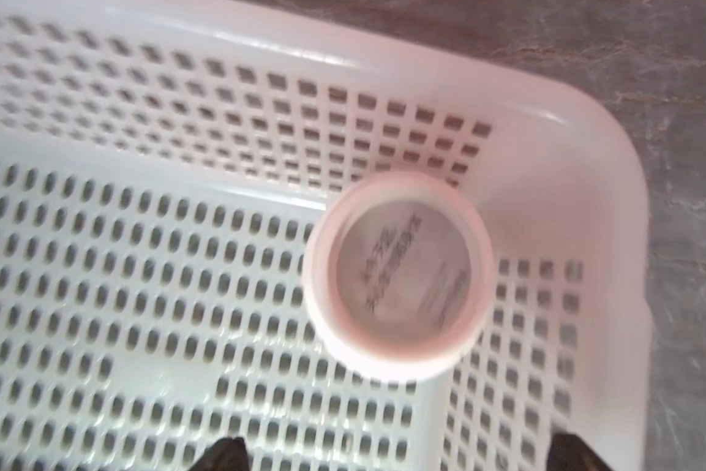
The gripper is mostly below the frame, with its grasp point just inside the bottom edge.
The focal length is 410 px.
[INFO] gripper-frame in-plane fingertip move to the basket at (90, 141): left: 14.8cm / up: 3.3cm
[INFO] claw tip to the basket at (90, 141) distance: 20.2cm
